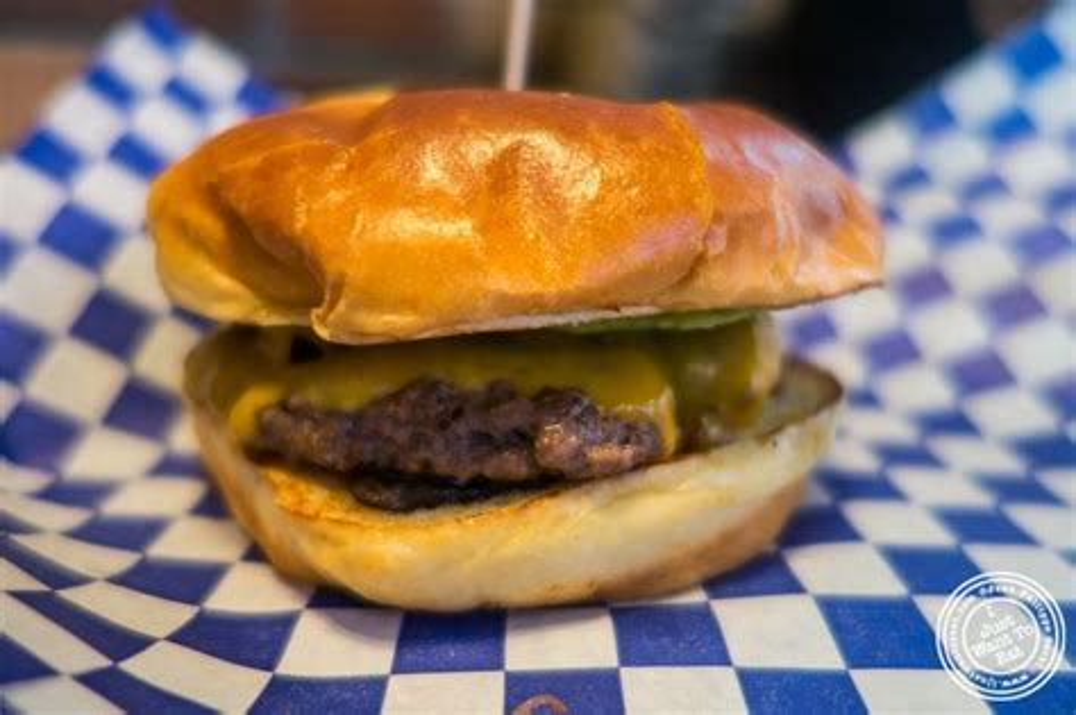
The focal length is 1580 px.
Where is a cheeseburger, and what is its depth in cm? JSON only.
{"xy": [505, 337], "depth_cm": 24.9}
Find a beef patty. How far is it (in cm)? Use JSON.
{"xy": [461, 434], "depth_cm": 24.5}
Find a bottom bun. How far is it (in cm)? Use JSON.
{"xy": [536, 525], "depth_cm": 24.2}
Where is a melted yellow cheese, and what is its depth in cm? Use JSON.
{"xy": [514, 357], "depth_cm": 24.7}
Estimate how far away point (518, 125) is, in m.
0.237
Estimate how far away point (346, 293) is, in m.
0.226
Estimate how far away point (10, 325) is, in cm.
31.0
